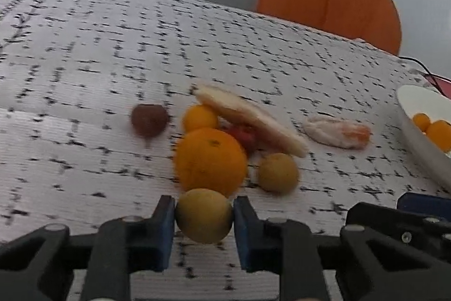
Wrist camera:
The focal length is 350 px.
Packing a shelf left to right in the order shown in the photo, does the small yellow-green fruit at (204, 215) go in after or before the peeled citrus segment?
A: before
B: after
A
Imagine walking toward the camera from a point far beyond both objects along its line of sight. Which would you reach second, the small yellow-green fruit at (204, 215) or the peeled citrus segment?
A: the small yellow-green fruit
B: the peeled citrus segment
A
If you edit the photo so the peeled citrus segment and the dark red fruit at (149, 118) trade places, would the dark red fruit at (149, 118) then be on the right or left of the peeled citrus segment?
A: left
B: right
B
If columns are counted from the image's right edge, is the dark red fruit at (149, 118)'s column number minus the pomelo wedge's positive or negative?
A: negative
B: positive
B
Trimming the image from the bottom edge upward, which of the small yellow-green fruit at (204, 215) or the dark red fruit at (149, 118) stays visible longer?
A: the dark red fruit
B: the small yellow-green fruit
A
